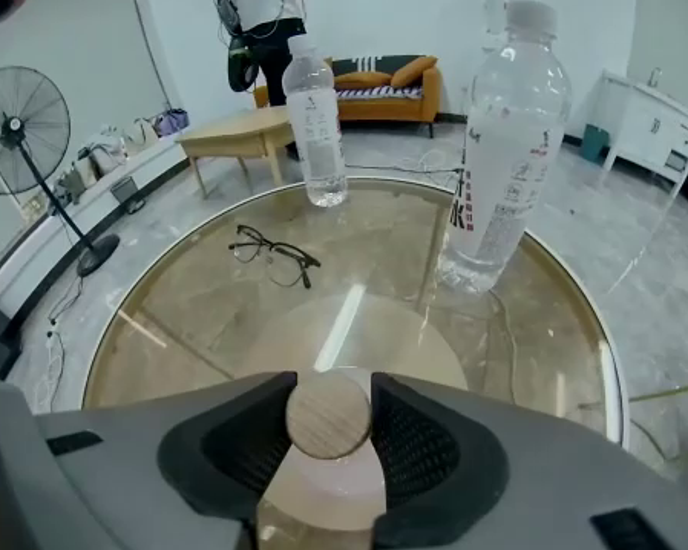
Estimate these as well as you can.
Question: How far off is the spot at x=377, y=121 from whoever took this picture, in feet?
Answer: around 6.9 feet

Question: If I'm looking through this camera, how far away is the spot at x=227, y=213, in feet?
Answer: around 1.2 feet

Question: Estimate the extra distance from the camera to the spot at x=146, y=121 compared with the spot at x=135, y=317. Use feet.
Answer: around 4.2 feet

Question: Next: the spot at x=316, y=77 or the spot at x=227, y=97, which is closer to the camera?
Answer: the spot at x=316, y=77

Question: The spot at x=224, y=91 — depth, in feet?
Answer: around 7.0 feet

